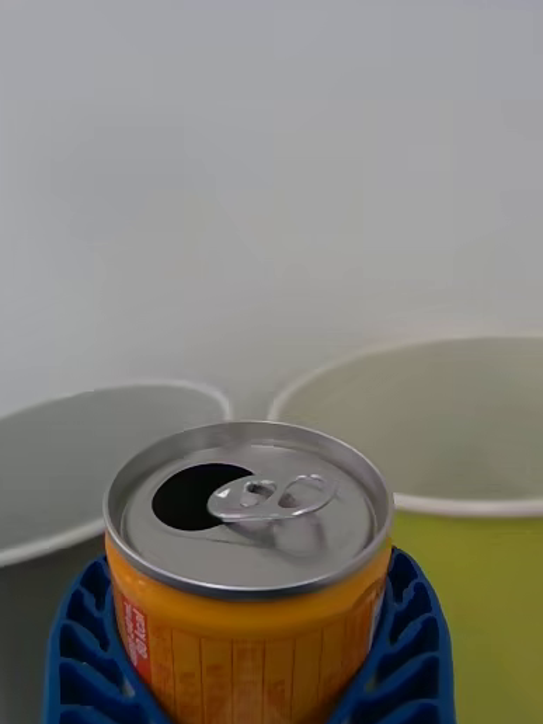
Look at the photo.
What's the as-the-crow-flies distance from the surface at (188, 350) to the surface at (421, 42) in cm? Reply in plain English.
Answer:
The surface at (188, 350) and the surface at (421, 42) sit about 24.3 centimeters from each other.
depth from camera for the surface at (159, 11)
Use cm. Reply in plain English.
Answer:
In camera coordinates, the surface at (159, 11) has a depth of 33.8 centimeters.
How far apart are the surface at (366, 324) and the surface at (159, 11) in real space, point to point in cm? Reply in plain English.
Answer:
Measured point to point, the surface at (366, 324) and the surface at (159, 11) are 23.6 centimeters apart.
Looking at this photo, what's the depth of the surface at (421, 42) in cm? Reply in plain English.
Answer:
Measured from the camera, the surface at (421, 42) is 30.7 centimeters away.
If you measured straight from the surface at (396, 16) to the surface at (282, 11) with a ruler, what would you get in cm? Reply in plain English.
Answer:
The direct distance between the surface at (396, 16) and the surface at (282, 11) works out to 6.5 centimeters.
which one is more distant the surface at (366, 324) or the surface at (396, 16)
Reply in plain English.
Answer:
In terms of distance to the camera, between the surface at (366, 324) and the surface at (396, 16) the larger belongs to the surface at (366, 324).
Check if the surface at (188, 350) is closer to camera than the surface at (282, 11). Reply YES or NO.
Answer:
NO
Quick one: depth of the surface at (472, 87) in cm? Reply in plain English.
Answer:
The estimated depth of the surface at (472, 87) from the camera is 30.9 centimeters.
